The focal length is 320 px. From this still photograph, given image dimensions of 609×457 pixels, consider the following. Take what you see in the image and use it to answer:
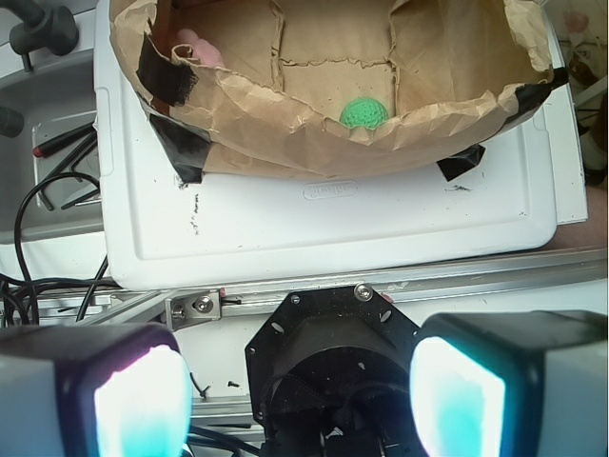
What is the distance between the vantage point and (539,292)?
10.77 inches

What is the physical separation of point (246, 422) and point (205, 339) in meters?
0.087

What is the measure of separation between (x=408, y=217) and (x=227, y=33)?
0.229 metres

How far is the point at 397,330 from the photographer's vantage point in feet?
0.859

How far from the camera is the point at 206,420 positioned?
291mm

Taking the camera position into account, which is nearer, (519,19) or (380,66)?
(519,19)

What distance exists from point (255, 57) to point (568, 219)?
0.325 metres

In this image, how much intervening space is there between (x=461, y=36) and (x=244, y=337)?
0.333 meters

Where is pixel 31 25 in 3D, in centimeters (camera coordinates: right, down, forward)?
(-24.8, -20.0, 26.5)

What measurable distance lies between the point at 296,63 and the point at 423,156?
16.2 cm

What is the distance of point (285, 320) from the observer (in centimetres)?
27.2

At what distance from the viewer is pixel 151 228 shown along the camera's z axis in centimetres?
28.4

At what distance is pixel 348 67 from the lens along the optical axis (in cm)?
27.5

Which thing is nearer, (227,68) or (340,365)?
(340,365)

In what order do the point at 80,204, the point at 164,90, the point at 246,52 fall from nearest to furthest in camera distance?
the point at 164,90
the point at 246,52
the point at 80,204

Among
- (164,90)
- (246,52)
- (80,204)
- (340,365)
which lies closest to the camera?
(164,90)

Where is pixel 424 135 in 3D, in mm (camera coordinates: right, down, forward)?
(67, -48, 153)

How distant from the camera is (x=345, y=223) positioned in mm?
278

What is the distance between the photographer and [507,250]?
273 mm

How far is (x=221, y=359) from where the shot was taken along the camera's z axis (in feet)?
0.966

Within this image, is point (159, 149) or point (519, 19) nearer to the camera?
point (519, 19)

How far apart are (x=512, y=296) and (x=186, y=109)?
0.307 m

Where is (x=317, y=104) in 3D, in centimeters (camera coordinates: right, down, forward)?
(2.4, -11.4, 27.6)
